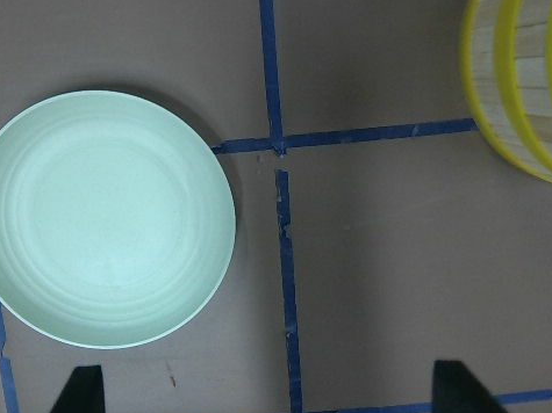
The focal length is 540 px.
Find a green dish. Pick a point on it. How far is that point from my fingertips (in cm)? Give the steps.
Where the fingertips would meet: at (264, 378), depth ≈ 16.0 cm
Green dish: at (101, 219), depth ≈ 42.8 cm
Ahead = object depth - fingertip depth = 42.8 - 16.0 = 26.8 cm
Right of the fingertips ≈ -10.9 cm
Down from the fingertips ≈ -3.0 cm
Total distance = sqrt(ahead^2 + right^2 + down^2) = sqrt(26.8^2 + (-10.9)^2 + (-3.0)^2) = 29.1 cm
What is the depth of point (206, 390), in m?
0.462
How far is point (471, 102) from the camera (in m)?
0.408
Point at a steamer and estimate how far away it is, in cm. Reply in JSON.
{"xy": [533, 57], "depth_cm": 31.2}
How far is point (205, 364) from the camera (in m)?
0.457
